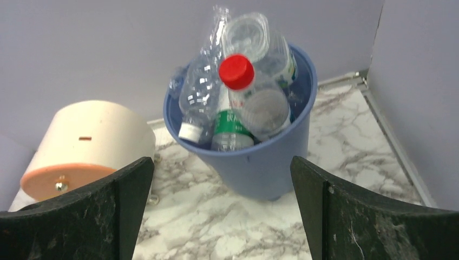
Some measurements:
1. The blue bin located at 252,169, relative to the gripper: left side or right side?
Right
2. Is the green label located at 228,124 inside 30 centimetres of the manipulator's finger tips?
Yep
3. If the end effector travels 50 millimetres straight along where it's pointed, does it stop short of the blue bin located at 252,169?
Yep
